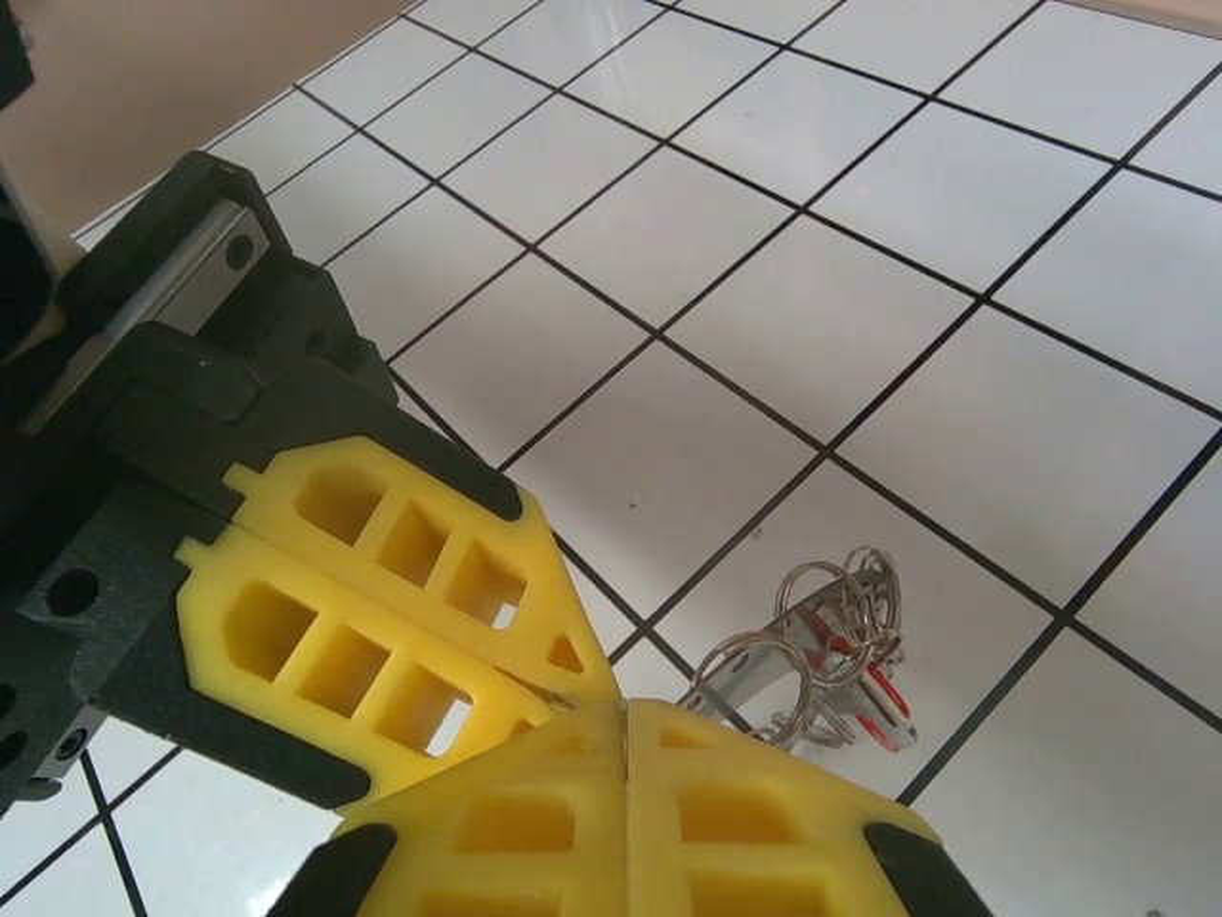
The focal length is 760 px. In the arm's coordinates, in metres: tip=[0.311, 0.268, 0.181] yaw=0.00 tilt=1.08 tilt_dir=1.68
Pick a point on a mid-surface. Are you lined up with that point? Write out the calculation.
Mid-surface: at (1070, 440)
Going straight down, the gripper lands at: (741, 886)
Offset right in the picture ≈ 0.137 m
Offset up in the picture ≈ 0.140 m
Picture right, in the arm's axes = (cos(yaw), sin(yaw)) = (cos(0.00), sin(0.00)) = (1.000, 0.000)
Picture up, in the arm's axes = (-sin(yaw), cos(yaw)) = (0.000, 1.000)
Move = offset right * picture right + offset up * picture up = 0.137 * (1.000, 0.000) + 0.140 * (0.000, 1.000) = (0.137, 0.140) m
Goal = tip + move = (0.311, 0.268) + (0.137, 0.140) = (0.448, 0.408) m
Distance to move = sqrt(0.137^2 + 0.140^2) = 0.196 m
Lined up (within 0.02 m)? 0.196 >= 0.02, so no
